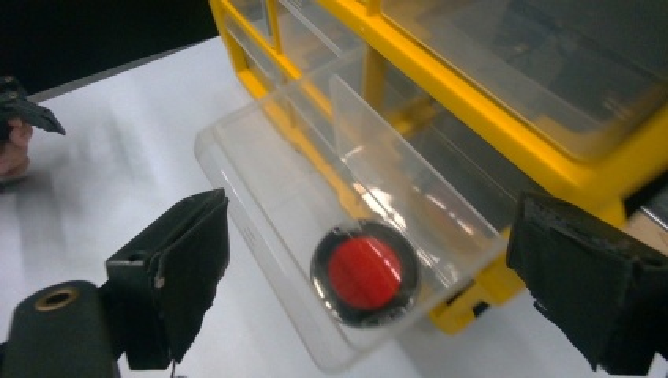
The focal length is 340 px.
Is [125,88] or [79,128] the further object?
[125,88]

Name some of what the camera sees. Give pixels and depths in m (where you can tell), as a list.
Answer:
- red disc [364, 273]: 0.183 m
- pulled-out drawer [260, 169]

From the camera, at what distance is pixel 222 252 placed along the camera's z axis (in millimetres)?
89

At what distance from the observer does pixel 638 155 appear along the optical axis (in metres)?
0.092

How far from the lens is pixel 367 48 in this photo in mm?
179

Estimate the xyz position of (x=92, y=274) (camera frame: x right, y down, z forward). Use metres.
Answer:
(-0.231, 0.082, 0.326)

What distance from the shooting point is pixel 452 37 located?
13.9cm

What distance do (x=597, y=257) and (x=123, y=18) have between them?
0.818m

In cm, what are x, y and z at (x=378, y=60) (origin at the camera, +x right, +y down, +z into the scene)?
(2.6, -7.2, 18.9)

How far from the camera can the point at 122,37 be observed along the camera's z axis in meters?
0.684

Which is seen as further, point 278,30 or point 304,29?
point 278,30

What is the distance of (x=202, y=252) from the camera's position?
0.079 metres

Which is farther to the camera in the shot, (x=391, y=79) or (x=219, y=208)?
(x=391, y=79)

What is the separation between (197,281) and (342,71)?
0.453ft

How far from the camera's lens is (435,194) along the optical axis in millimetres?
154

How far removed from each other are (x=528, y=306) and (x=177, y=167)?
1.253ft

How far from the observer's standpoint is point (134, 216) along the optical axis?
357mm

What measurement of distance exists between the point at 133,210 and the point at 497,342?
37.2 cm
